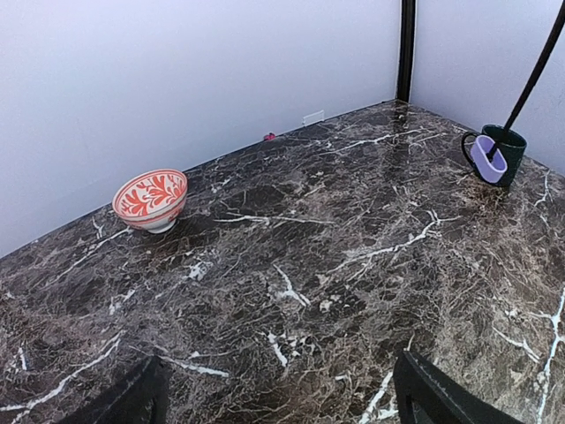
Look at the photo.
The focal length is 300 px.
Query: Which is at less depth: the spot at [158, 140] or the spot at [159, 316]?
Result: The spot at [159, 316], by the look of it.
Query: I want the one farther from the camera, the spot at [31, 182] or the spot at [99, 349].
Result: It's the spot at [31, 182].
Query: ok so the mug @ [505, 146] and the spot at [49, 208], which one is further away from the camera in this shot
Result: The farther one is the spot at [49, 208].
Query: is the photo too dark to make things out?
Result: no, it's bright enough
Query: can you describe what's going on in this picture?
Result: it's a mostly empty dark marble-patterned surface with white veins, set against pale walls. a red and white patterned bowl sits toward the left, and a dark mug with a light purple item by it is over at the right. dark gripper parts poke in along the bottom edge.
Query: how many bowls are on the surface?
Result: there's just one bowl.
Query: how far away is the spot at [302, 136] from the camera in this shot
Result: It's roughly 0.622 m from the lens.
